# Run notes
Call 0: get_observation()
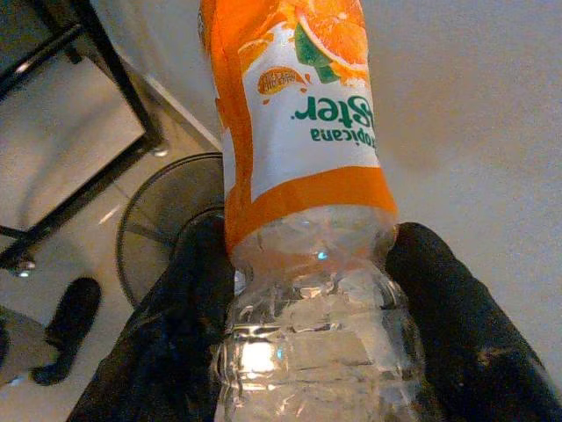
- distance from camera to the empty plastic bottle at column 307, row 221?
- 7.3 cm
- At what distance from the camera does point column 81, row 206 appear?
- 70.9 cm
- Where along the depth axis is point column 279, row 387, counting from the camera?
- 6.5 cm
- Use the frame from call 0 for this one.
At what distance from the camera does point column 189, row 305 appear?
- 6.7 cm
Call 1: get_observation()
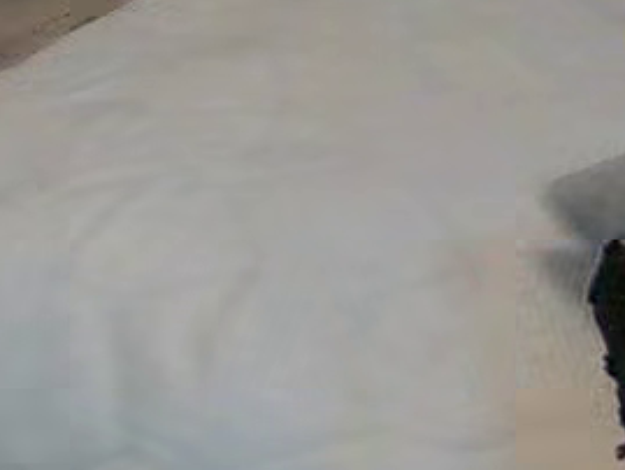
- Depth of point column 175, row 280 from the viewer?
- 49.3 cm
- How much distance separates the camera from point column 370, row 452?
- 40.3 cm
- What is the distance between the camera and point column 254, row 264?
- 50.4 cm
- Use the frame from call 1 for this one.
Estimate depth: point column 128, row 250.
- 51.6 cm
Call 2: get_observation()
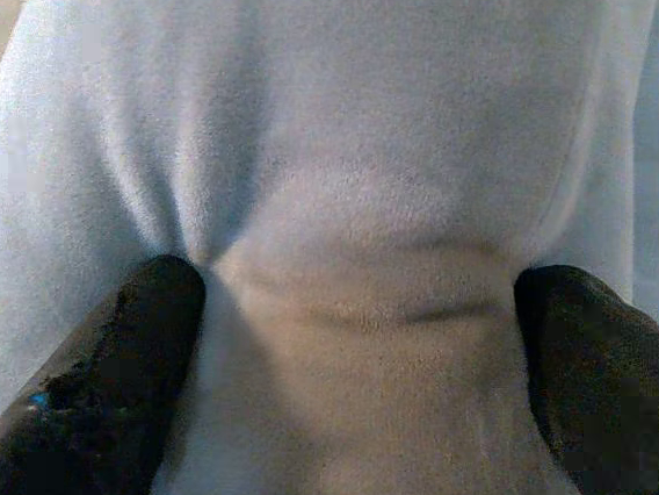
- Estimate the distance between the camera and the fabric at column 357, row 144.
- 7.5 cm
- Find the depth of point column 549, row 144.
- 8.0 cm
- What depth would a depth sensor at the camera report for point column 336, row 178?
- 7.7 cm
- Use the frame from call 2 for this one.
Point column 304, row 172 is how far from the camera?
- 7.9 cm
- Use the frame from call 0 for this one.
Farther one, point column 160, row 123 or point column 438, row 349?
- Point column 160, row 123
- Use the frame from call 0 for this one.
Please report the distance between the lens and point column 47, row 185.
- 65.7 cm
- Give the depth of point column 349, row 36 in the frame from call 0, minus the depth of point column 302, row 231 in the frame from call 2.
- 2.0 cm
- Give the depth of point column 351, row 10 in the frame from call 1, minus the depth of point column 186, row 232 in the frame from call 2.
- 73.4 cm
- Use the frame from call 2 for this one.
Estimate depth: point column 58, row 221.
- 8.9 cm
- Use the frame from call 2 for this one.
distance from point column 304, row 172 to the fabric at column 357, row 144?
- 1.0 cm
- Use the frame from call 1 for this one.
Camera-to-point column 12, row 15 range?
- 77.9 cm
